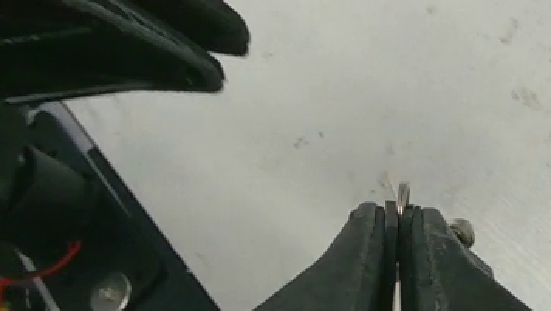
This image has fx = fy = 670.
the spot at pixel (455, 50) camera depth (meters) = 0.43
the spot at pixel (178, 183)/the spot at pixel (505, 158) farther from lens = spot at pixel (178, 183)
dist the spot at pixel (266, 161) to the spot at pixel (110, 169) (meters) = 0.13
